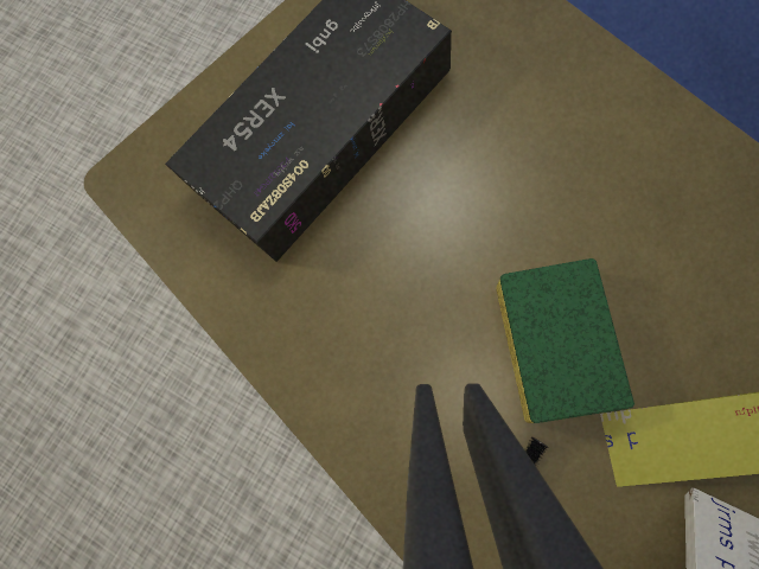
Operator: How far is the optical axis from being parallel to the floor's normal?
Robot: Approx. 15°.
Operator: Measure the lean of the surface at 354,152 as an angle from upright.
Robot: Approx. 0°.
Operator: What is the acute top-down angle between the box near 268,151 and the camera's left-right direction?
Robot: Approx. 49°.
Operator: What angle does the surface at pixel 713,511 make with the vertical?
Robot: Approx. 49°.
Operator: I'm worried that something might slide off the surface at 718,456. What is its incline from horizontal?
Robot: Approx. 14°.
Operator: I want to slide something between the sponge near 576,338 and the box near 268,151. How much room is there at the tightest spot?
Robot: Approx. 12.8 cm.
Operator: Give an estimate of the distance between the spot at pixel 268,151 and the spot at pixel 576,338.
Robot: Approx. 22.6 cm.
